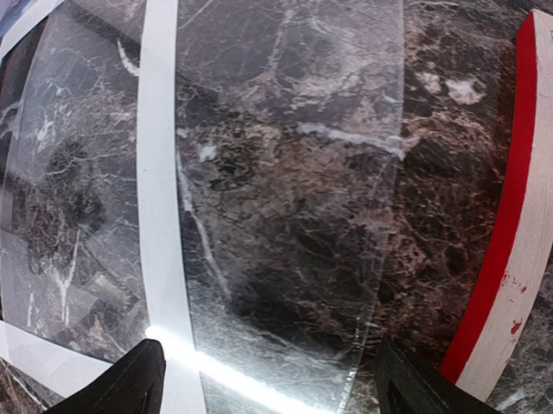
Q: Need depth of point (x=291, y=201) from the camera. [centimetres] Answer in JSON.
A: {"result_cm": 11.1}
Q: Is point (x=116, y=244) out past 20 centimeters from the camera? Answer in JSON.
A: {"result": false}
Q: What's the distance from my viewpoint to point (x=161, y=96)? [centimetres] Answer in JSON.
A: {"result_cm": 13.6}
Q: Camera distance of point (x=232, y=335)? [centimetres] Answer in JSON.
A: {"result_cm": 11.7}
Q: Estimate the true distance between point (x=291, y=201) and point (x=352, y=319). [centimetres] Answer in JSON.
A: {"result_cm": 5.0}
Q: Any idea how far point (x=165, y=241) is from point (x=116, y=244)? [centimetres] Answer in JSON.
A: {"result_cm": 3.5}
